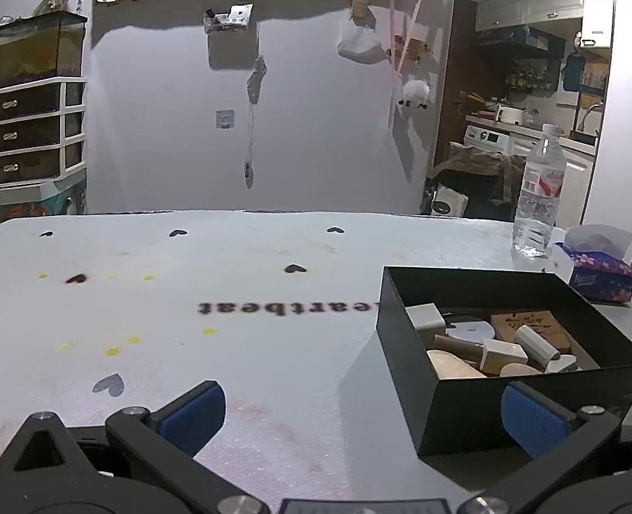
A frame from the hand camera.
The black open box @ (469, 411) and the purple tissue box @ (601, 276): which is further from the camera? That's the purple tissue box.
Tell me the distance from the viewpoint to the point at (315, 130). A rough figure will do. It's about 125 centimeters away.
Need the farther of the point at (96, 156) and the point at (623, 305) from the camera. The point at (96, 156) is the more distant one.
How far off is the point at (294, 231) from whoever took this picture? A rough figure will do. The point at (294, 231) sits about 67 centimeters away.
